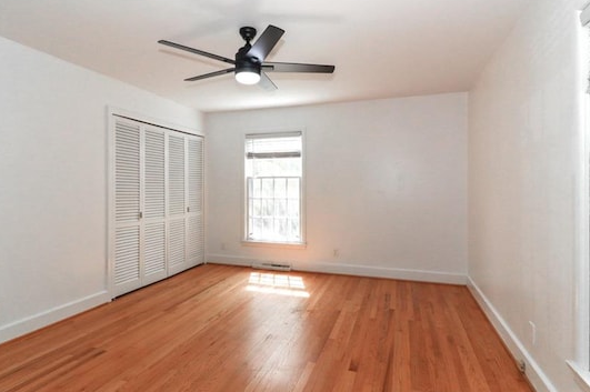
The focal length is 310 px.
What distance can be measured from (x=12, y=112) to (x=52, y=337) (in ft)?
6.74

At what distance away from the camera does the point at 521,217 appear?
7.88 ft

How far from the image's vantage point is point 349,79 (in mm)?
3765

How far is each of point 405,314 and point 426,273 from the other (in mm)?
1380

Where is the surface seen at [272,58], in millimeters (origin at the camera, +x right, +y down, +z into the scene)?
(-228, -1376, 3061)

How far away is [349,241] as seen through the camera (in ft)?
16.0

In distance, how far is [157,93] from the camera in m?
4.25

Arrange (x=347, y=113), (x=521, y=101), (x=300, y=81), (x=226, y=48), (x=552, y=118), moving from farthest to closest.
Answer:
(x=347, y=113), (x=300, y=81), (x=226, y=48), (x=521, y=101), (x=552, y=118)

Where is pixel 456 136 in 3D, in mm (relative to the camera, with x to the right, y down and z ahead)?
(2226, -841, 4436)

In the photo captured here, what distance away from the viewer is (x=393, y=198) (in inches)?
185

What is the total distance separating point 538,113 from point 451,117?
2468 mm

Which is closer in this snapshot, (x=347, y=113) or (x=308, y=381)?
(x=308, y=381)

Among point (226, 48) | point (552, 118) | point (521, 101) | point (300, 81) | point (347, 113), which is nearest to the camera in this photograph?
point (552, 118)

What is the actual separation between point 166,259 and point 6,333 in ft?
6.71

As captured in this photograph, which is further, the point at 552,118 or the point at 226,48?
the point at 226,48

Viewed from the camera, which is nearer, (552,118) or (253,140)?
(552,118)

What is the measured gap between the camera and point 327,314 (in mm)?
3384

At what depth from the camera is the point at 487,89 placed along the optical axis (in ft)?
11.0

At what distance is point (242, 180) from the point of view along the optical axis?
5368mm

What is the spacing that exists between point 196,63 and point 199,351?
2.75 m

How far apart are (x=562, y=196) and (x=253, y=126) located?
426 cm

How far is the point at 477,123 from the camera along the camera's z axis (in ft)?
12.6

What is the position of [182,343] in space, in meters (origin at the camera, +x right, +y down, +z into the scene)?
(-0.98, 1.27, 2.71)
